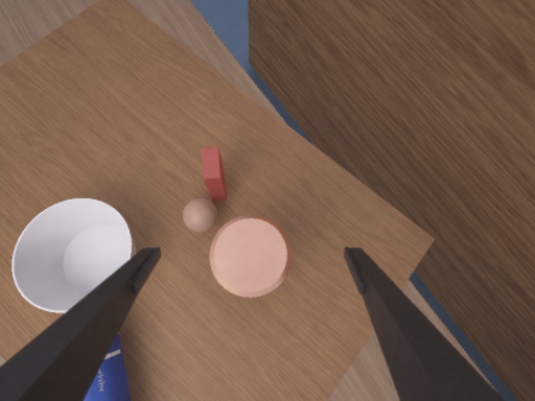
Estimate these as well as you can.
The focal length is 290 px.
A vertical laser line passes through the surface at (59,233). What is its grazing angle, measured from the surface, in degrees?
16

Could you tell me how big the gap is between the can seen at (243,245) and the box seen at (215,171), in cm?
5.4

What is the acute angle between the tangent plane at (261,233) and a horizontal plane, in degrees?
0

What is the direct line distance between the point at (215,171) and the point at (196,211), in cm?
5.6

